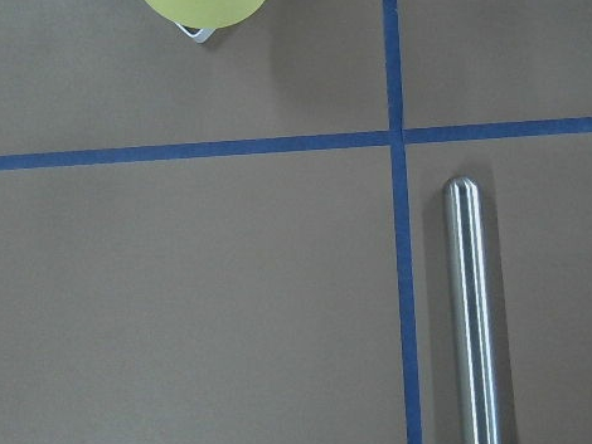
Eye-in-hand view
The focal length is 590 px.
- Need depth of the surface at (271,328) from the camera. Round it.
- ~39 cm
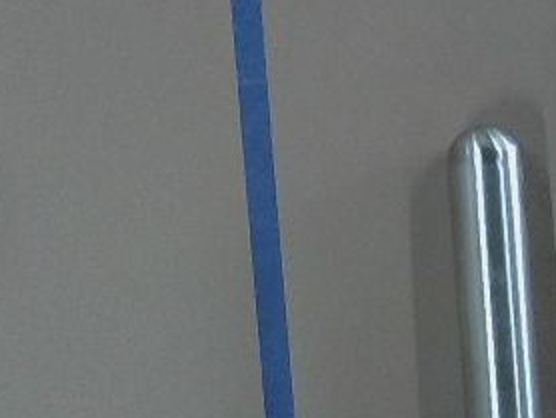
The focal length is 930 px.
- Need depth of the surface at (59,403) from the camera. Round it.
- ~31 cm
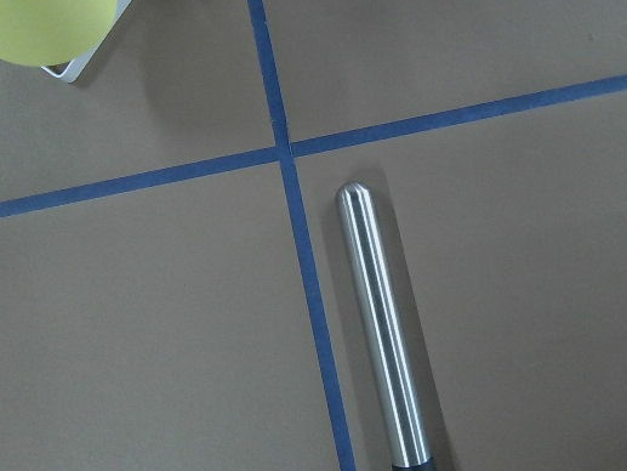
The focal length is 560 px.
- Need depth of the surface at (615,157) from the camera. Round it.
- ~35 cm
